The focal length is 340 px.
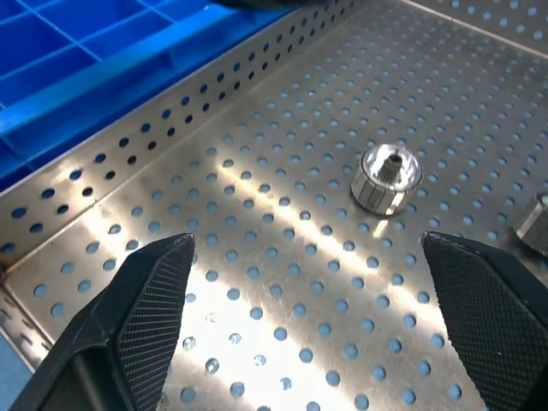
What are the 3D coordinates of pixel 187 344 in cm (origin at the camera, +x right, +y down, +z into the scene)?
(-4.0, 6.9, 16.4)

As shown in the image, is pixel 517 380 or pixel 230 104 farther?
pixel 230 104

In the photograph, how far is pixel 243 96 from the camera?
263 millimetres

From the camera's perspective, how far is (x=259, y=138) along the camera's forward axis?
0.797 ft

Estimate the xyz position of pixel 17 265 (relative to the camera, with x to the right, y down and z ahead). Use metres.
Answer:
(-0.134, 0.033, 0.179)

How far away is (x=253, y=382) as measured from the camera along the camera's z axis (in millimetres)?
157

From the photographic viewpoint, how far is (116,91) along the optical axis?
7.18 inches

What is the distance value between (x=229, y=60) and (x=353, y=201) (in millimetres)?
125

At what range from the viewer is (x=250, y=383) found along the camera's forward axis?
156mm

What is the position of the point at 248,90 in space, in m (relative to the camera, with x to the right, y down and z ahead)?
(-0.016, -0.089, 0.266)

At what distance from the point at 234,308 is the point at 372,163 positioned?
114mm

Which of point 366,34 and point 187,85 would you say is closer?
point 187,85

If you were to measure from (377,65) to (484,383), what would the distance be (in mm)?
277

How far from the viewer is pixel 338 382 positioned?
15.9cm

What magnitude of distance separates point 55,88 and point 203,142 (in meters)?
0.09

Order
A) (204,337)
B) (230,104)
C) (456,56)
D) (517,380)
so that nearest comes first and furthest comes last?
(517,380) → (204,337) → (230,104) → (456,56)

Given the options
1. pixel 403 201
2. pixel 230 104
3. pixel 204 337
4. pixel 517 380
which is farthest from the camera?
pixel 230 104

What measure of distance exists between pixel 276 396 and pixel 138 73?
0.591ft

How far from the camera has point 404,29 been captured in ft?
1.07

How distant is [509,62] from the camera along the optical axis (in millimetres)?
307

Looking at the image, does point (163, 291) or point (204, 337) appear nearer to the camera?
point (163, 291)

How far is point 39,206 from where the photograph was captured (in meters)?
0.17

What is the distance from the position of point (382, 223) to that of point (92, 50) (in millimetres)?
218
